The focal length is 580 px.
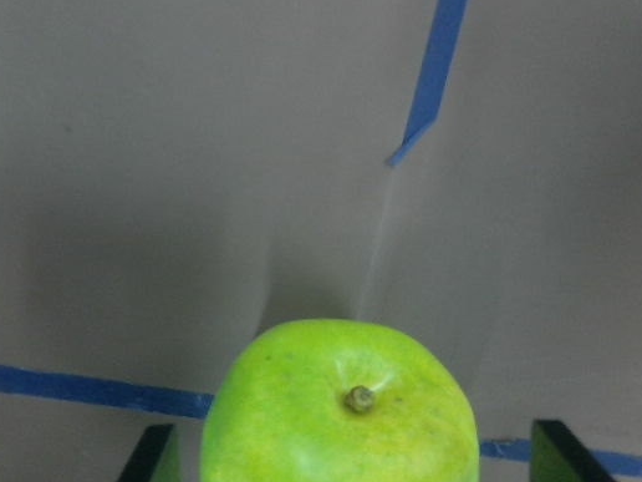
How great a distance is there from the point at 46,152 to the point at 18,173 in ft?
0.038

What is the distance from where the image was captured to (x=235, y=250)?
201 millimetres

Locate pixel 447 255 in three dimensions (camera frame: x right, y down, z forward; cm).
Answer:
(4.6, 0.5, 21.2)

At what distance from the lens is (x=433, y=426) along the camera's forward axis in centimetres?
16.1

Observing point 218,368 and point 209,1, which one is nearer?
point 209,1

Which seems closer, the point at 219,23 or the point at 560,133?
the point at 219,23

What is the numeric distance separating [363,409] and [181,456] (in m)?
0.089

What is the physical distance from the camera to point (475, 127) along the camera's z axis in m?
0.204

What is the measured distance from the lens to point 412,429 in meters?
0.159

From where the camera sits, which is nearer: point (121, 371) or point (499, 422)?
point (121, 371)

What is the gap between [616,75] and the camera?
0.207 meters

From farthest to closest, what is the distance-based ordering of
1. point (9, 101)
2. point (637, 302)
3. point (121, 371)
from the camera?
point (637, 302) > point (121, 371) > point (9, 101)

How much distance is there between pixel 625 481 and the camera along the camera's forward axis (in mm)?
246

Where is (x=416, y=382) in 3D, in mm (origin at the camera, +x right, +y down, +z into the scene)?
(27, 41, 168)

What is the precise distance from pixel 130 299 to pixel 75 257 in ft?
0.076

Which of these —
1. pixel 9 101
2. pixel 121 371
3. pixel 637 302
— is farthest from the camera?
pixel 637 302

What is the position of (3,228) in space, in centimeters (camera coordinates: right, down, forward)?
(-10.5, -0.4, 18.8)

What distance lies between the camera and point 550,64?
7.97 inches

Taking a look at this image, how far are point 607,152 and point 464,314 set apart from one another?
79 millimetres

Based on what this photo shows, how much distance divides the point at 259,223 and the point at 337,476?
3.41 inches

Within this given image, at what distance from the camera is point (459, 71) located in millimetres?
198

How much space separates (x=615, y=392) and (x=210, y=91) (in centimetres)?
19.5

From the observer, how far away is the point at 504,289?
21.9 centimetres
